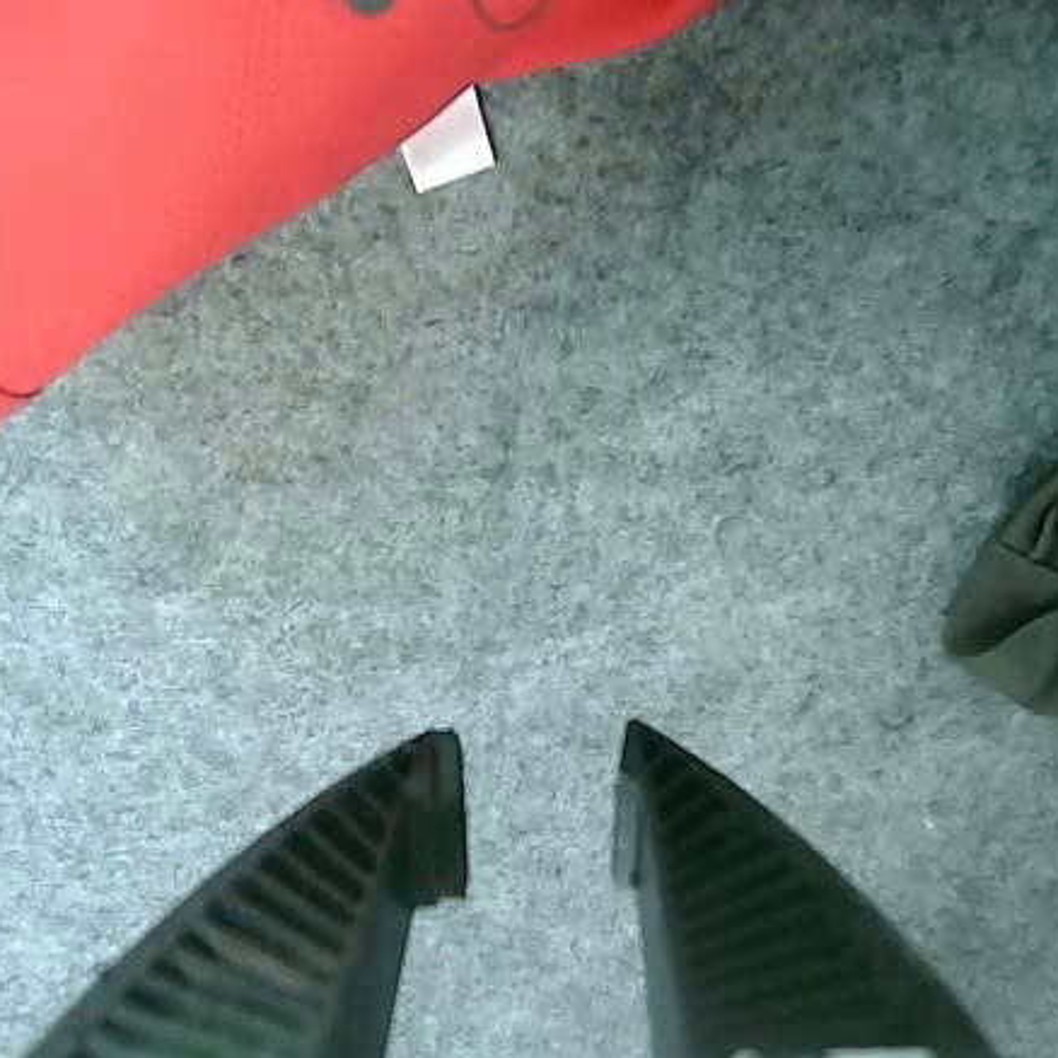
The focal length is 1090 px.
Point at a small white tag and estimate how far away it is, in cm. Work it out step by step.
Location: (448, 150)
Edge pixels: (405, 155), (484, 126)
Apparent size = √((484 − 405)² + (155 − 126)²) = 84 px
Physical size ≈ 1.4 cm
Distance from the camera = focal length × physical size / apparent size = 1090 × 1.4 / 84 = 18.2 cm
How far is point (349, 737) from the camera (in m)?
0.221
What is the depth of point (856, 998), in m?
0.087
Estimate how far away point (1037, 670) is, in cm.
20.4
